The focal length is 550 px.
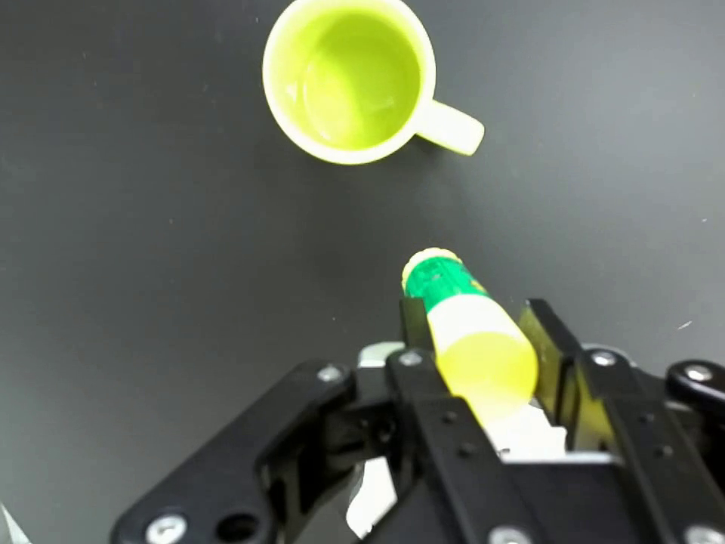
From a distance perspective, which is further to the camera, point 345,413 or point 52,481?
point 52,481

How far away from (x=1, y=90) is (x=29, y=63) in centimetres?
2.8

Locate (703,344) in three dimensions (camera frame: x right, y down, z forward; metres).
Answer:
(0.249, 0.053, 0.397)

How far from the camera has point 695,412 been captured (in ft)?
0.372

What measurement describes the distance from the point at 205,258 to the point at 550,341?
30.8 centimetres

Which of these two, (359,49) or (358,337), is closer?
(359,49)

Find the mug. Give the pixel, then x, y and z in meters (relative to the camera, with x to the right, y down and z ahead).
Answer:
[352, 82], at (-0.007, -0.124, 0.364)

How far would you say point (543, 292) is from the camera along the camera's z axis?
39.5 centimetres

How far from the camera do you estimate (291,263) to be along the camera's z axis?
0.401 m

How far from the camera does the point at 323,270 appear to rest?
401mm

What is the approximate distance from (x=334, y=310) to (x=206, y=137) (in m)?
0.150

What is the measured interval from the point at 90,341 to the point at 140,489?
0.424 feet

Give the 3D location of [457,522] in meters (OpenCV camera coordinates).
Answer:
(0.012, 0.033, 0.072)

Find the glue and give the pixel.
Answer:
(440, 280)

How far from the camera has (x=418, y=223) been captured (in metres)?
0.389

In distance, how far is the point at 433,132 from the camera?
297 mm

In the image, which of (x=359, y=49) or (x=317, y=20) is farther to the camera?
(x=359, y=49)

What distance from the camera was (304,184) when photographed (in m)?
0.388

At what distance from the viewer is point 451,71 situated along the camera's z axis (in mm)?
366
